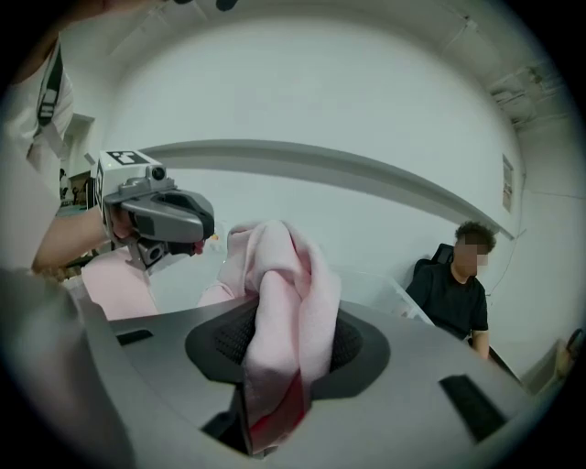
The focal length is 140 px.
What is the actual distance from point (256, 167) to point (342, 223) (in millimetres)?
653

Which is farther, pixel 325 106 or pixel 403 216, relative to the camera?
pixel 403 216

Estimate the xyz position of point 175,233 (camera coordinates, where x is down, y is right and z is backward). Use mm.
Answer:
(3, -101, -101)

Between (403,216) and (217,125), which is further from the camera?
(403,216)

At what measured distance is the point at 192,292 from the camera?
447mm

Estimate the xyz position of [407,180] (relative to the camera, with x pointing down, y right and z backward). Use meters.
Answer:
(-0.334, 0.792, -0.741)

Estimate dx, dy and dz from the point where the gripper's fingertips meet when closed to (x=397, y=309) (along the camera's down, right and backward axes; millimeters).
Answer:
(139, 268, -154)

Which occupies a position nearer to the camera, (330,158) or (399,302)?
(399,302)

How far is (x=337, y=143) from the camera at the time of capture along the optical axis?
0.604 m

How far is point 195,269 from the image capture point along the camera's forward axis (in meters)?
0.541

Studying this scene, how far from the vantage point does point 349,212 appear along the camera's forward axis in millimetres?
829

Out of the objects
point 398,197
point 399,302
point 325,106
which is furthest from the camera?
point 398,197

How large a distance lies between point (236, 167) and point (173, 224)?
2.899 feet

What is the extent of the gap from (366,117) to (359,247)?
2.557ft

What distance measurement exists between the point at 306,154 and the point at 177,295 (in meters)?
0.967

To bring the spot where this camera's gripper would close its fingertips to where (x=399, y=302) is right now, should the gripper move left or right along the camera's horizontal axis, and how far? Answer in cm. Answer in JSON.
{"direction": "right", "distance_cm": 27.1}

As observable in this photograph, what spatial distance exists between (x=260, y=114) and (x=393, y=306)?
97.5 cm

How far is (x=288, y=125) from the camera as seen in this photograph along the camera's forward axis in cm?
60.9

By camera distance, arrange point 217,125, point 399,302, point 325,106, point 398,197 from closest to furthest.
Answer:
point 399,302 < point 325,106 < point 217,125 < point 398,197

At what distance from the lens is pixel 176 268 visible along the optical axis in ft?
1.706

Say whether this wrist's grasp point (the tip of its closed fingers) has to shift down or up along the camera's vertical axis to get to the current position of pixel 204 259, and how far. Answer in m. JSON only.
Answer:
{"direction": "down", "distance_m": 0.132}

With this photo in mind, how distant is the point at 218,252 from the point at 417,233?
57.22 inches

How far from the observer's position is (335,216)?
842mm

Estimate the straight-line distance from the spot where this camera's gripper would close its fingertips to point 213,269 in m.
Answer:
0.632

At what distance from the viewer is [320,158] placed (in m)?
0.779

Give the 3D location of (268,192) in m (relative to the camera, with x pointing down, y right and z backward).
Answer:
(-0.237, -0.138, -0.852)

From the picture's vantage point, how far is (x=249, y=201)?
0.873m
